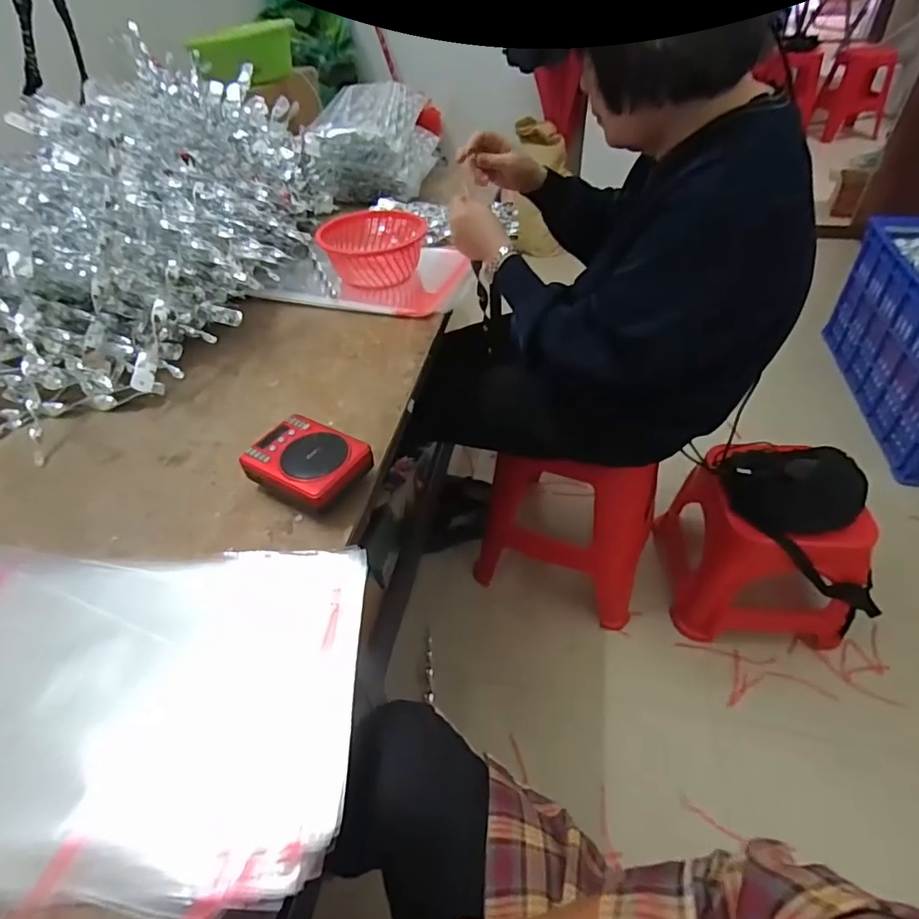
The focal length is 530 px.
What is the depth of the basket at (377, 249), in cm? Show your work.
Edges: (315, 242), (424, 242)
Actual size ≈ 19.4 cm
Apparent size = 424 - 315 = 109 px
Depth = focal length × actual size / apparent size = 530 × 19.4 / 109 = 94.3 cm
